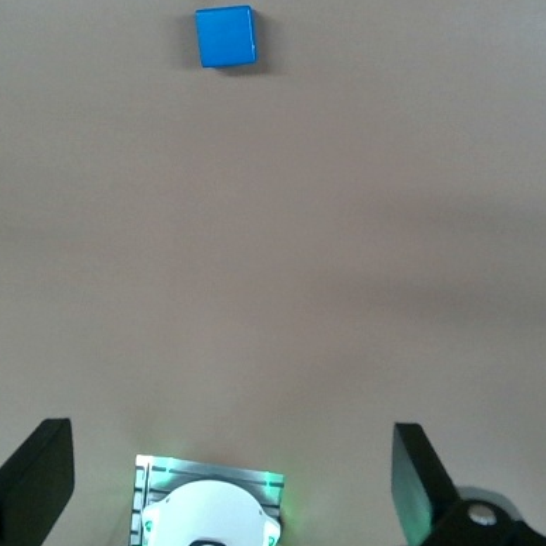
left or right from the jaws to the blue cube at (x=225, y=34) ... Left.
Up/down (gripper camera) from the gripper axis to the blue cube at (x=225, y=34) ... Up.
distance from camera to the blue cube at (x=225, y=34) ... 48.5 centimeters.
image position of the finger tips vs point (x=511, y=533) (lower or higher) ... Higher.
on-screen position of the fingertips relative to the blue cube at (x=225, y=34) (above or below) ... Below.
